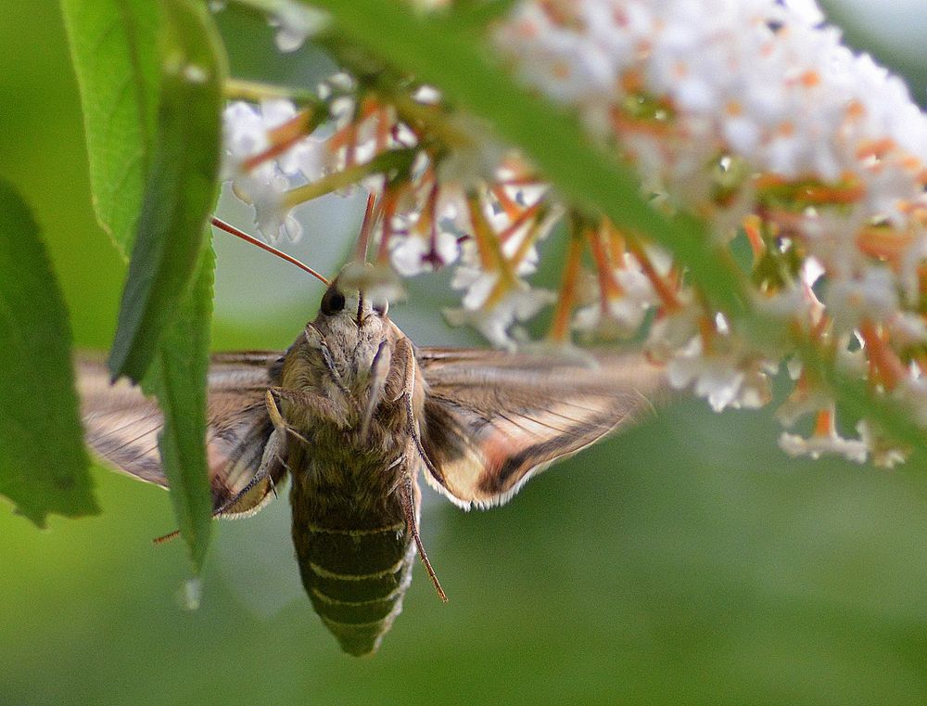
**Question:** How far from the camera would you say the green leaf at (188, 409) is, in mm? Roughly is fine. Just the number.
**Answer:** 137

